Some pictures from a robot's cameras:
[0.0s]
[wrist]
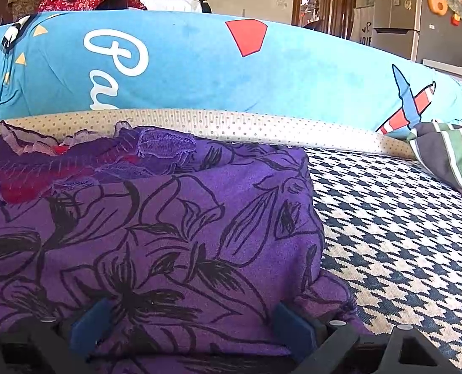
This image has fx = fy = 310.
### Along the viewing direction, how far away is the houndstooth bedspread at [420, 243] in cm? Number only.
23.2

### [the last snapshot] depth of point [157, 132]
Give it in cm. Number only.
29.9

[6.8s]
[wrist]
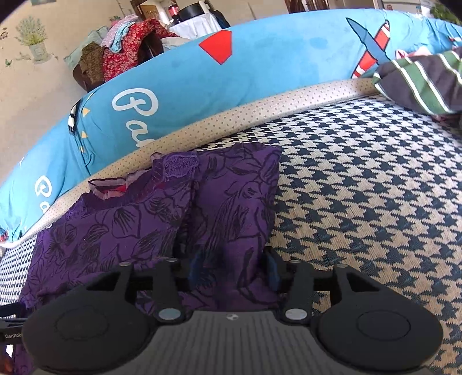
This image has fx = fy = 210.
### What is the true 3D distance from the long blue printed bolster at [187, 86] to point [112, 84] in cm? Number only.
15.3

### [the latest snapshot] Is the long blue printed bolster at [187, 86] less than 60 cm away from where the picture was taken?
yep

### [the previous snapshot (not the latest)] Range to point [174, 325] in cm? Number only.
13.0

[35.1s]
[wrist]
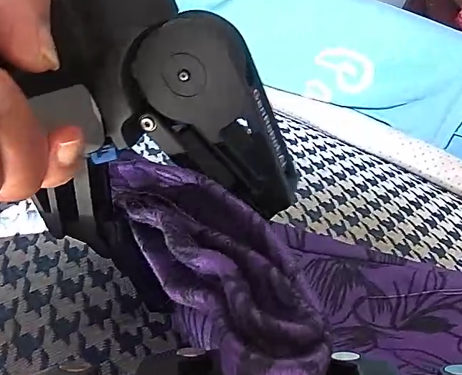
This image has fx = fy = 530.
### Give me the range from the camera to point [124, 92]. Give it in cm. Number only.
19.0

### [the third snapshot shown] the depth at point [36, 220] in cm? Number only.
32.0

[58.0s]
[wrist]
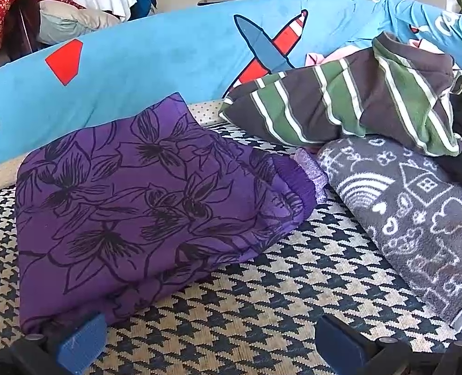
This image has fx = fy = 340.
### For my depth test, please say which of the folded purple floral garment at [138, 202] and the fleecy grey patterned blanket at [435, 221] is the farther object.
folded purple floral garment

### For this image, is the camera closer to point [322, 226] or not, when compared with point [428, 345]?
nope

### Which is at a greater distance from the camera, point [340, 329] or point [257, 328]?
point [257, 328]

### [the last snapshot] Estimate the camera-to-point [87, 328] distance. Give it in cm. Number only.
10.4

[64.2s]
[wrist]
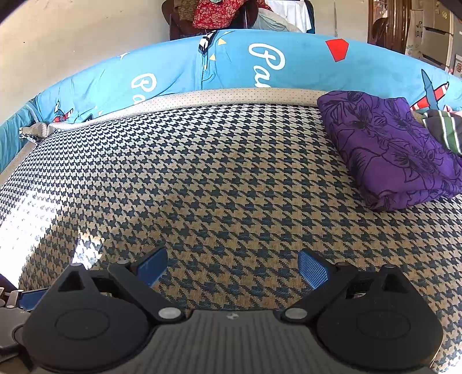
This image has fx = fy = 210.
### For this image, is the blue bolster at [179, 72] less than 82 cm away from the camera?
yep

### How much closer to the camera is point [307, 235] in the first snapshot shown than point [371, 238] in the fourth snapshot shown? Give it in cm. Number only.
8.9

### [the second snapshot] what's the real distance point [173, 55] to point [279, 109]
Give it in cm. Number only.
20.2

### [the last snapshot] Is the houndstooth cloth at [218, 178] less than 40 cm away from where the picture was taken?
yep

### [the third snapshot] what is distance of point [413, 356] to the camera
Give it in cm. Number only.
26.9

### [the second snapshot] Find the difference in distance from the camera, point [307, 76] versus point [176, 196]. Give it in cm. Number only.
9.2

